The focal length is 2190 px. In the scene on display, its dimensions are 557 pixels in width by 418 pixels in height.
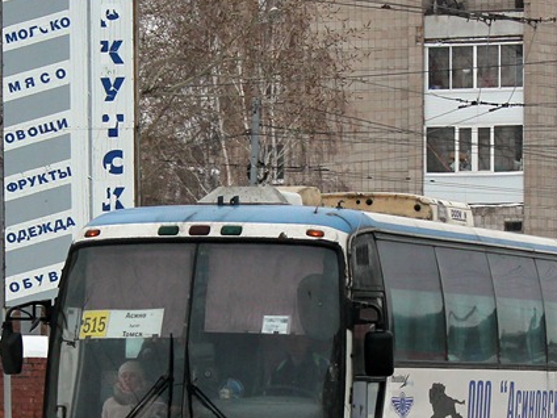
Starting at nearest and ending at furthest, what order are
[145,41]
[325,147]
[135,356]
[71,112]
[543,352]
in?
1. [135,356]
2. [543,352]
3. [71,112]
4. [145,41]
5. [325,147]

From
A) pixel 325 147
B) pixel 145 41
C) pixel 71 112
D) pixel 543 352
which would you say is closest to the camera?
pixel 543 352

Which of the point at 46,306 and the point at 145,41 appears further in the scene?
the point at 145,41

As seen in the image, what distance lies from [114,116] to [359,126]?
1860 inches

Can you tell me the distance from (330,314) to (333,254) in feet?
1.40

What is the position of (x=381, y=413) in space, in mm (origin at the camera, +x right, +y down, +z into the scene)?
(703, 1392, 14928)

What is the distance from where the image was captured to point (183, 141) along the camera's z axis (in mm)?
43036

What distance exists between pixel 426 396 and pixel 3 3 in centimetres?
811

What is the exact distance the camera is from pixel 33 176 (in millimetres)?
21684

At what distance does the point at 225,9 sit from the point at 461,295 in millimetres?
22913

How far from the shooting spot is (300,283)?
588 inches

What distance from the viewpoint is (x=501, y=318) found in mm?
17407

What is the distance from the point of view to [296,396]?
48.1 ft

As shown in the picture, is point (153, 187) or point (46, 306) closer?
point (46, 306)

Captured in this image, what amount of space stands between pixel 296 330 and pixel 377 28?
2172 inches

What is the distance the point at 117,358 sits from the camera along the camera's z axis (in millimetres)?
14983

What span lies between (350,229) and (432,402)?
162 centimetres

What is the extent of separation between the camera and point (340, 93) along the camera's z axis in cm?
4897

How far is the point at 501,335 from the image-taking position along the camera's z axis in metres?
17.4

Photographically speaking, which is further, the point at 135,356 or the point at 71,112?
the point at 71,112

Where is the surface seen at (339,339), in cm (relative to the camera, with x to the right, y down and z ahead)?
(41, 88, 1474)

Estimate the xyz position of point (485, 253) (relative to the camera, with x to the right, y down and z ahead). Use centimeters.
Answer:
(164, 35, 1739)

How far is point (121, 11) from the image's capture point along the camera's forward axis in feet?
73.9
